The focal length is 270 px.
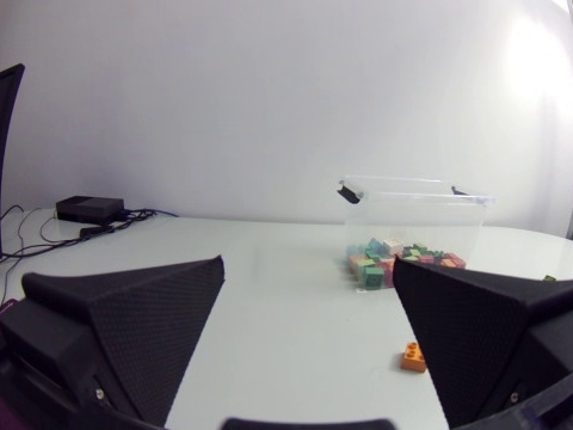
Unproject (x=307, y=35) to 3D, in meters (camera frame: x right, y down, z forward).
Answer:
(0.053, -0.523, 0.663)

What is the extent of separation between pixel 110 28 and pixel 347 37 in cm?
83.0

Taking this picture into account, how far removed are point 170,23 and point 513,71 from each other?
126.1cm

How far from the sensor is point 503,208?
31.92 inches

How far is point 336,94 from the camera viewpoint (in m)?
0.71

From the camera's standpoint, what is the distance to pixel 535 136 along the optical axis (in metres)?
0.72

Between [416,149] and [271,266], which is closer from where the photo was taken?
[271,266]

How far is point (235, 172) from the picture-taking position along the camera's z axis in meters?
0.78

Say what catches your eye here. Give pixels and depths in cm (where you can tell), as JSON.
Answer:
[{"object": "orange brick", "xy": [416, 357]}, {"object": "container", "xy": [416, 221], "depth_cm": 40.5}]

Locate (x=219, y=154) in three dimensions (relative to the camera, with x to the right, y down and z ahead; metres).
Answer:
(-0.201, -0.175, 0.769)

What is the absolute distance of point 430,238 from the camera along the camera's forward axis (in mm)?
422

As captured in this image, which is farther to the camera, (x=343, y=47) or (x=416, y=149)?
(x=416, y=149)

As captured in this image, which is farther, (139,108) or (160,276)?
(139,108)

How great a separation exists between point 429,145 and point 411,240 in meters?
0.49

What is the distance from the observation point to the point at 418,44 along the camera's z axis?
2.157 ft

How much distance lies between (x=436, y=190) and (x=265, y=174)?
472 millimetres

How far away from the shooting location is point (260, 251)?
60.4 centimetres

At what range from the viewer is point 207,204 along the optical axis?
81.3 cm
